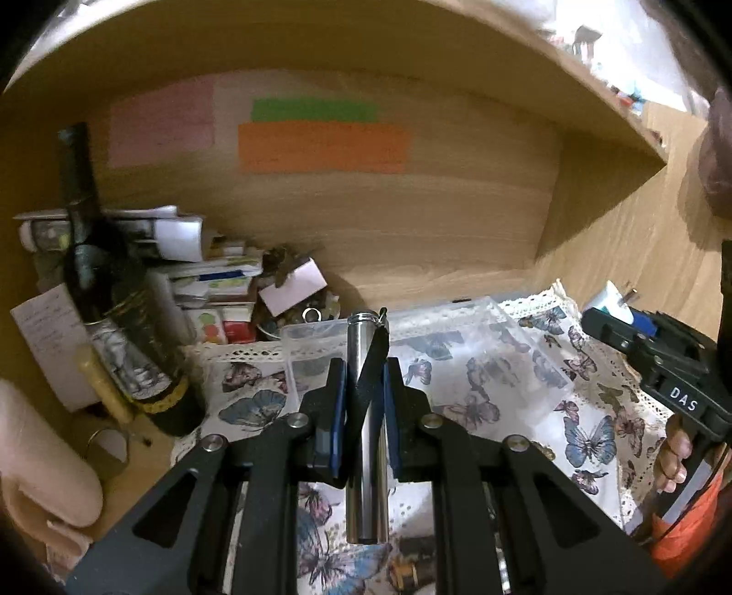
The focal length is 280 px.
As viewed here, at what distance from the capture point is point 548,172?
0.39 meters

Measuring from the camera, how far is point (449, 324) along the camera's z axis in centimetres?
39.7

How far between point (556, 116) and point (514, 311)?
0.32 metres

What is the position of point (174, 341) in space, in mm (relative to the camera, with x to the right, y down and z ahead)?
(-179, 42, 218)

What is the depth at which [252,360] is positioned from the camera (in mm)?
283

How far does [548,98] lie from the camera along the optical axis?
0.18 m

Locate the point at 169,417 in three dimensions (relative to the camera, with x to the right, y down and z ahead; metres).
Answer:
(-0.184, 0.113, 0.198)

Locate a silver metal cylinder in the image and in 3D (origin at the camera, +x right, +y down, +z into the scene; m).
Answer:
(366,458), at (0.000, 0.058, 0.090)

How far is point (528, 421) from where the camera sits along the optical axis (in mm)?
261

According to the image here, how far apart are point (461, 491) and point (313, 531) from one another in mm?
192

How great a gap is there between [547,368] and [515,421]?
119mm

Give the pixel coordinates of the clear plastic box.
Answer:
(458,366)

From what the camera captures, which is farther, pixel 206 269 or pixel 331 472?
pixel 206 269

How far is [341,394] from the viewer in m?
0.09

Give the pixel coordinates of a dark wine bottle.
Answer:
(115,321)

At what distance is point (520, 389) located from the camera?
0.992 ft

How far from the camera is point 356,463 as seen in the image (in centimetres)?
8.8

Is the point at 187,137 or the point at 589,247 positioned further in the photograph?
the point at 589,247

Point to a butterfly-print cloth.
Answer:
(590, 435)

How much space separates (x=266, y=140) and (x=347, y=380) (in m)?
0.28

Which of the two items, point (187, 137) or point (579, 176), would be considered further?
point (579, 176)
